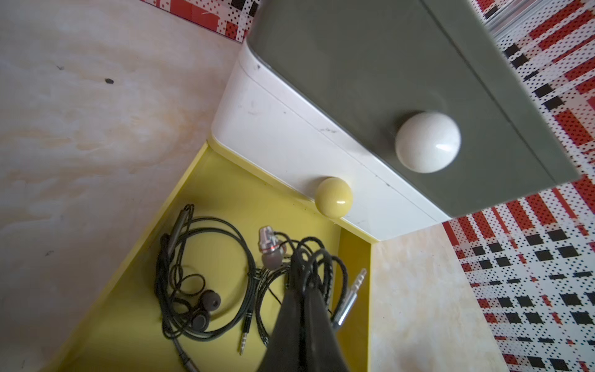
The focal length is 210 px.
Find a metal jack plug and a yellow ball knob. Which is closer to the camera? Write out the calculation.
Metal jack plug: pixel (344, 310), depth ~ 10.2 cm
Yellow ball knob: pixel (333, 198), depth ~ 14.8 cm
Comparison: 10.2 < 14.8
Closer: metal jack plug
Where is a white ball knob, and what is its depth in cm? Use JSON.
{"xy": [428, 136], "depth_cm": 10.0}
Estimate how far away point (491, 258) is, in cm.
49.3
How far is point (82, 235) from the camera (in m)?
0.149
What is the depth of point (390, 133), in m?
0.121
